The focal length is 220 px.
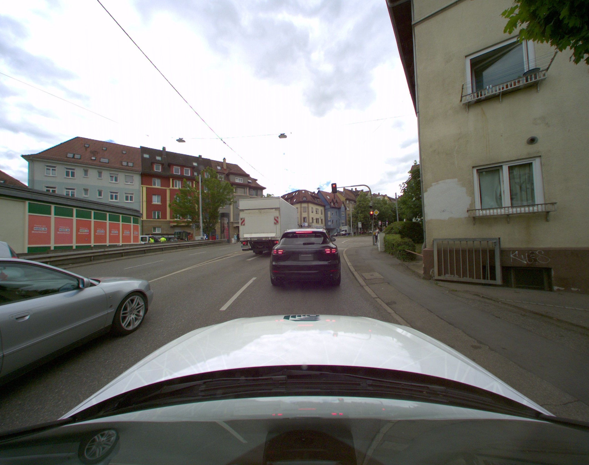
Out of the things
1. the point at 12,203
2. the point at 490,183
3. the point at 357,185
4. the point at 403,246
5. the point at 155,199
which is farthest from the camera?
the point at 155,199

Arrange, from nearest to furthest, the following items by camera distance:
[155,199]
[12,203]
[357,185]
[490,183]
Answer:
[490,183] < [12,203] < [357,185] < [155,199]

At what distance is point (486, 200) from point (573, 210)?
1.47m

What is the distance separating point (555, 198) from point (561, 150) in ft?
3.45

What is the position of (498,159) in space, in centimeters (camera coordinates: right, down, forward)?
(498, -176, 547)

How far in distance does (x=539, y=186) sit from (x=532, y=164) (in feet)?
1.77

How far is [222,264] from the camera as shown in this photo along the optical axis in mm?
10756

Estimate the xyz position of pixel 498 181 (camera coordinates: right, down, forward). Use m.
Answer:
(5.05, -1.23, 5.57)

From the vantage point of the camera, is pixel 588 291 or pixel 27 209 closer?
pixel 588 291

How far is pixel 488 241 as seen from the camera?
559cm

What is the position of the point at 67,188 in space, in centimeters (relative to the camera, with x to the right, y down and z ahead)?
(-3865, -704, 3691)

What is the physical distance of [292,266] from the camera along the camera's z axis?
5.64 metres

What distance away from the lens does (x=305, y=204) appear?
228ft

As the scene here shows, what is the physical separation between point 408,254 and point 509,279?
3267 mm

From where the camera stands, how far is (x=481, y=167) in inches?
224

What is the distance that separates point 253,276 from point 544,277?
760 centimetres

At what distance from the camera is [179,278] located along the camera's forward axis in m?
7.53

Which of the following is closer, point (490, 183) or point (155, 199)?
point (490, 183)

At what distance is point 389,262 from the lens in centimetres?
881

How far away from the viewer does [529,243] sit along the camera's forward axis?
16.9 feet

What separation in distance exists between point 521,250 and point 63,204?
66.3 feet

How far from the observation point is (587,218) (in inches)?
184

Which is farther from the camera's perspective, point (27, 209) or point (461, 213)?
point (27, 209)
